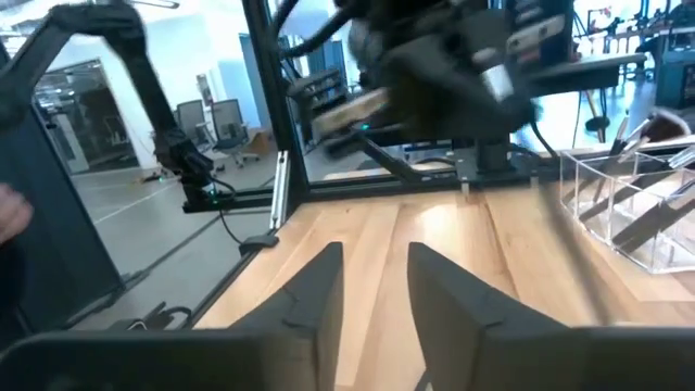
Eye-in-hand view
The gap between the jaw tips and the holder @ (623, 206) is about 374 millimetres.
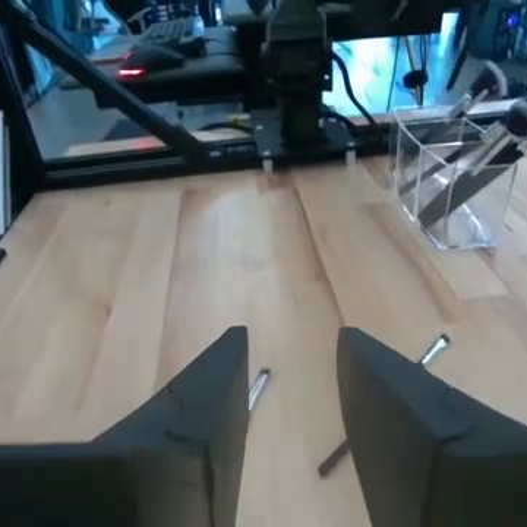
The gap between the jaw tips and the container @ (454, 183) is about 352 millimetres.
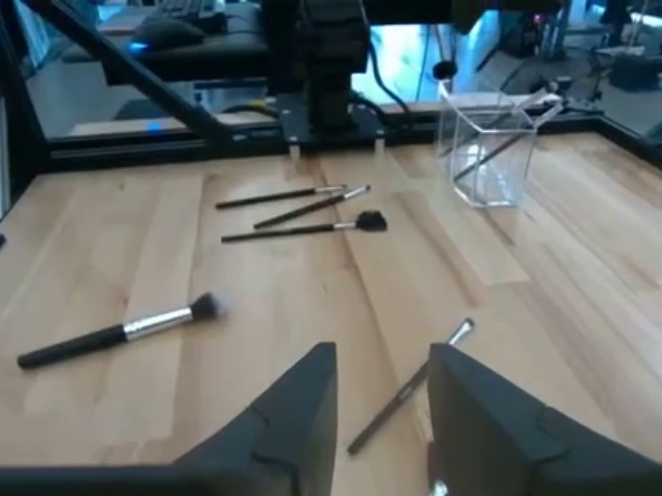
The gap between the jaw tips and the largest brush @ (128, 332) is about 284 millimetres.
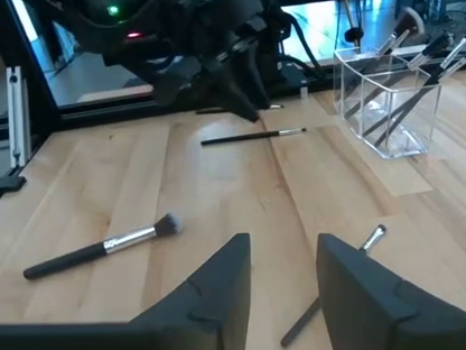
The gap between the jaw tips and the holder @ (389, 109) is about 326 millimetres.
